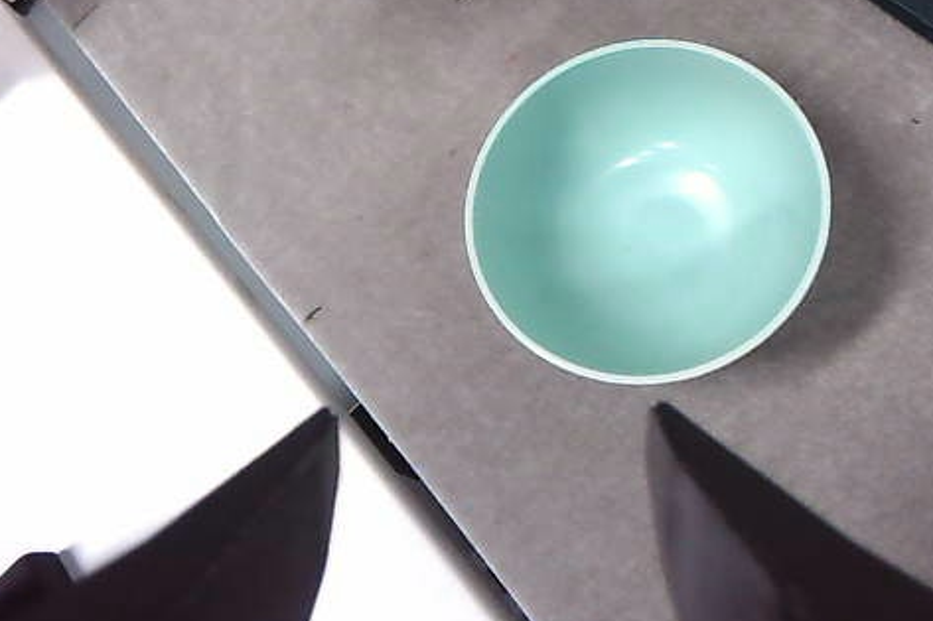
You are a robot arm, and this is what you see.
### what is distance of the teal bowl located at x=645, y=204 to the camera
35 cm.

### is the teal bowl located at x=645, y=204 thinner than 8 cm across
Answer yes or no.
No.

